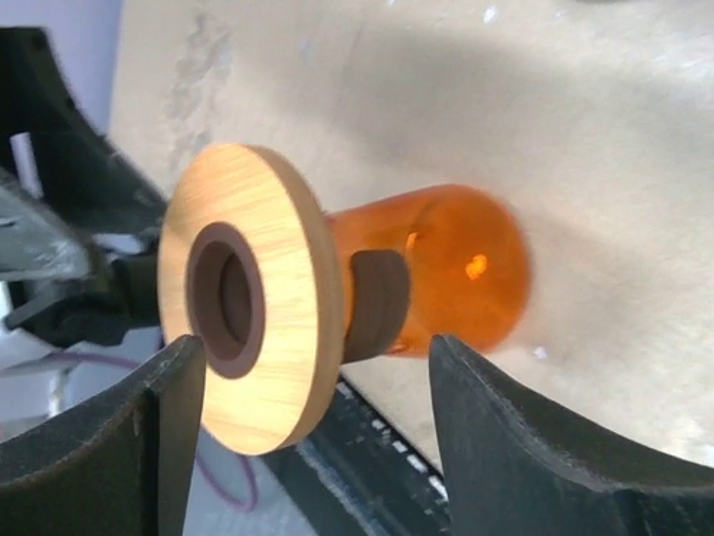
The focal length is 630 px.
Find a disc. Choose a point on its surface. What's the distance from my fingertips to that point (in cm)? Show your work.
Where the fingertips would meet: pixel (315, 345), depth ~ 15.0 cm
Disc: pixel (245, 238), depth ~ 22.8 cm
Forward = object depth - fingertip depth = 22.8 - 15.0 = 7.8 cm
Right of the fingertips ~ -2.6 cm
Down from the fingertips ~ -3.1 cm
Straight-line distance = sqrt(forward**2 + right**2 + down**2) = sqrt(7.8**2 + (-2.6)**2 + (-3.1)**2) = 8.8 cm
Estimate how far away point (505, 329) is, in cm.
31.0
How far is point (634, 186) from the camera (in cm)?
25.7
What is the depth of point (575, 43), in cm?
27.1
